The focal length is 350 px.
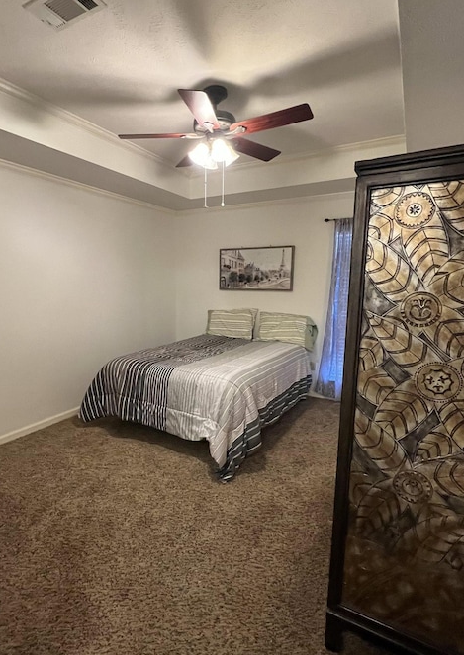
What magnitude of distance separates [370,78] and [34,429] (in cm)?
377

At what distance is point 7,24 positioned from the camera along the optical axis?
5.61ft

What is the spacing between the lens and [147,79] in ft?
7.32

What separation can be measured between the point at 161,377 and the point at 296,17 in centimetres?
239

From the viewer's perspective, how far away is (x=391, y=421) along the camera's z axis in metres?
1.19

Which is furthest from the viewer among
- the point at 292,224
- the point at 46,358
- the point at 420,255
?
the point at 292,224

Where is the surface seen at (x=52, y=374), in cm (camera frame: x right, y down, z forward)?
(-176, 47, 331)

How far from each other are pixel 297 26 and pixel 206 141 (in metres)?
0.87

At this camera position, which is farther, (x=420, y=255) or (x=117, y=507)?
(x=117, y=507)

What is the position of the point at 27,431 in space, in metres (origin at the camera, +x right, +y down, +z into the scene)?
(-1.88, 0.95, 3.07)

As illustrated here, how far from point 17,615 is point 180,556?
2.41ft

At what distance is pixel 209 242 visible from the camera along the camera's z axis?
4.74 meters

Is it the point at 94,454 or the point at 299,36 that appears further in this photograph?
the point at 94,454

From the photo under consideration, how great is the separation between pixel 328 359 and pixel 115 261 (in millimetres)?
2684

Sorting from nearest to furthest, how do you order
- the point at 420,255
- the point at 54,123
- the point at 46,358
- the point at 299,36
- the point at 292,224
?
the point at 420,255 → the point at 299,36 → the point at 54,123 → the point at 46,358 → the point at 292,224

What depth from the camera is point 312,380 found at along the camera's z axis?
13.9 ft

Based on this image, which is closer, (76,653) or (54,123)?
(76,653)

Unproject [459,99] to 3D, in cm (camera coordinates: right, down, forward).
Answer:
(114, -115, 189)

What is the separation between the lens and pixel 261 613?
1488mm

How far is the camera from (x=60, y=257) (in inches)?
129

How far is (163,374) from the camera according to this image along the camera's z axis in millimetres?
2875

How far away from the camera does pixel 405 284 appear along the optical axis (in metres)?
1.15

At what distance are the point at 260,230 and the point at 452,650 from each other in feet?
13.0
